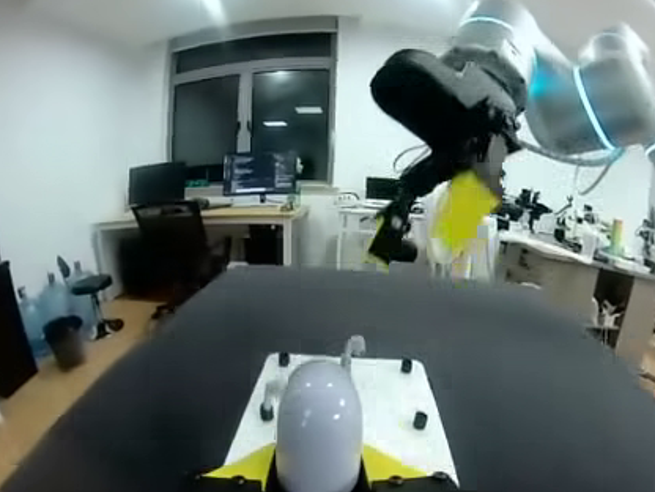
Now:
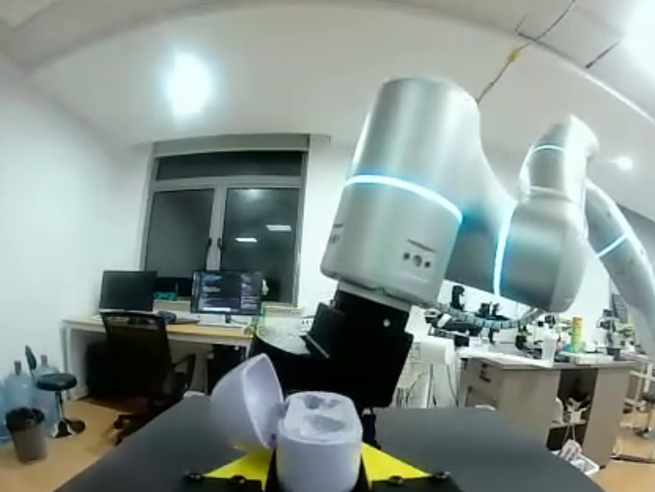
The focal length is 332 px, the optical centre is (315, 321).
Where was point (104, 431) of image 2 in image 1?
[143, 323]
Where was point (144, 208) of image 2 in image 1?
[166, 102]
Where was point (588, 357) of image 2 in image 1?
[625, 263]
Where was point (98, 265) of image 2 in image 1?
[123, 164]
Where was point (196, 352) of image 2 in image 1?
[231, 234]
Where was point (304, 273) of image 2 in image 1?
[339, 152]
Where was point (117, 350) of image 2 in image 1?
[151, 241]
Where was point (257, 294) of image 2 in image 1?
[291, 172]
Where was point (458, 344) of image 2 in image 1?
[499, 227]
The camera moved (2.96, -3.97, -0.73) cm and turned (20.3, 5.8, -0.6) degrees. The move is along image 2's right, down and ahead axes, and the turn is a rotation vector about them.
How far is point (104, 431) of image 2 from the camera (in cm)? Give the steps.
In image 1: (143, 323)
Lens distortion: too large to triangulate
Depth ≈ 188.6 cm
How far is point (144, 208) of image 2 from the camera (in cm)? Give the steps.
In image 1: (166, 102)
Lens distortion: too large to triangulate
Depth ≈ 296.8 cm
